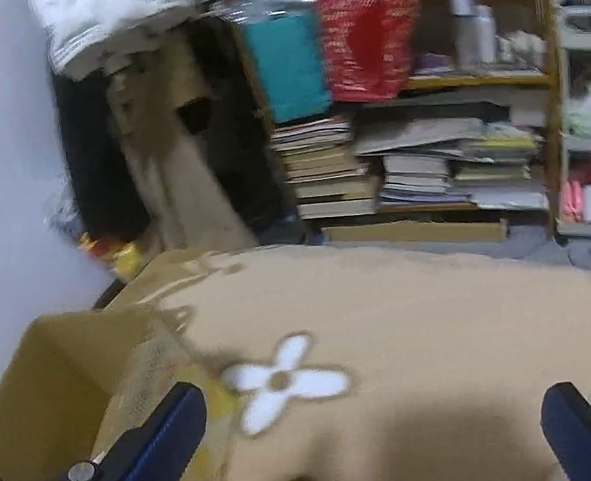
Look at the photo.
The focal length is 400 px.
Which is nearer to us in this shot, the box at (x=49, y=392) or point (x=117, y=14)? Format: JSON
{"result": "box at (x=49, y=392)"}
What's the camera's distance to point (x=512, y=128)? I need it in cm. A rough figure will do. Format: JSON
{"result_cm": 84}
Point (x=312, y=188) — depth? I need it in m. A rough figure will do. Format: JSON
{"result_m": 1.05}
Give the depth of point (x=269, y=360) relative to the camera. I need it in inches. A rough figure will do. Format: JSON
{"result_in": 12}
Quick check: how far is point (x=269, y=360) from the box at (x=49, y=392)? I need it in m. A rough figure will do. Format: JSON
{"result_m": 0.19}
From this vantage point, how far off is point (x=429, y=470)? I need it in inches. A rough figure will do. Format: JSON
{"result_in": 8}
